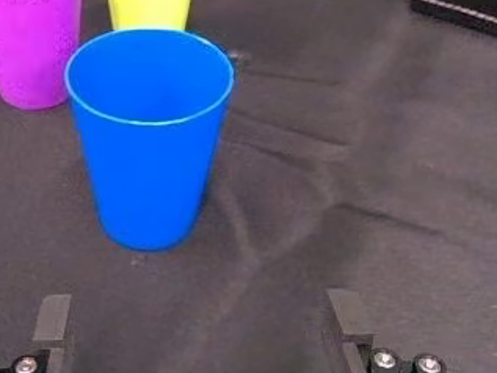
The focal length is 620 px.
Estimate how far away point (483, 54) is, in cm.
39.8
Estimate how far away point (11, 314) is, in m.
0.25
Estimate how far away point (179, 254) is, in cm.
27.1
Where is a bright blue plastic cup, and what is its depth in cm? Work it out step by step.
Location: (148, 90)
Edge pixels: (107, 232), (162, 31)
Size in pixels = sqrt((162 - 107)^2 + (232 - 31)^2) = 208 px
Real size ≈ 9.0 cm
Distance from the camera = focal length * real size / size in pixels = 620 * 9.0 / 208 = 26.8 cm
